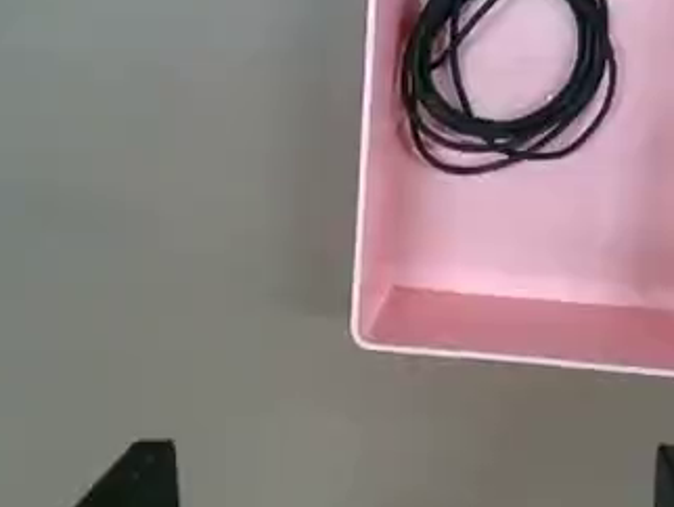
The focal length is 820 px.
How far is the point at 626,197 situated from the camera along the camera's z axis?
0.568 meters

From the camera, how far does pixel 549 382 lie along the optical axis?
617 mm

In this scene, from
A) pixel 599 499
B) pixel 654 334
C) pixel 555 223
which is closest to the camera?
pixel 654 334

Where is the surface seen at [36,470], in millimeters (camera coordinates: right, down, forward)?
(-242, 176, 722)

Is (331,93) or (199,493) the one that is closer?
(331,93)

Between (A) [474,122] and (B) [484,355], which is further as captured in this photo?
(A) [474,122]

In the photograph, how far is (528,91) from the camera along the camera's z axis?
0.561 metres

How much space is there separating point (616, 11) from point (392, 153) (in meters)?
0.186

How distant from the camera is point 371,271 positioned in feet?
1.803

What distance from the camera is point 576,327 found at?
1.799ft

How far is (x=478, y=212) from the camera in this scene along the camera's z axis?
593 millimetres

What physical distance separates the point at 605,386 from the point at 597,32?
0.879 feet

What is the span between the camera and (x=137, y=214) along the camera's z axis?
2.114ft

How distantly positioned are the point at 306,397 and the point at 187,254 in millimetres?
144

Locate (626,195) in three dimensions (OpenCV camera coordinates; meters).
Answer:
(0.210, -0.041, 0.567)

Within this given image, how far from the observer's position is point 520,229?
1.936ft

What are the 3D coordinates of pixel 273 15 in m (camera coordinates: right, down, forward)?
(-0.045, -0.170, 0.584)

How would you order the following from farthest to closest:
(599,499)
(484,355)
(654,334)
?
(599,499), (654,334), (484,355)

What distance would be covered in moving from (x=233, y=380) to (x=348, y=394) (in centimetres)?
9.2

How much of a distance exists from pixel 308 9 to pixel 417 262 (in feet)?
0.660

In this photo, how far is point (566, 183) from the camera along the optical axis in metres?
0.574

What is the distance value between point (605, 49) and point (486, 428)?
30.4 cm
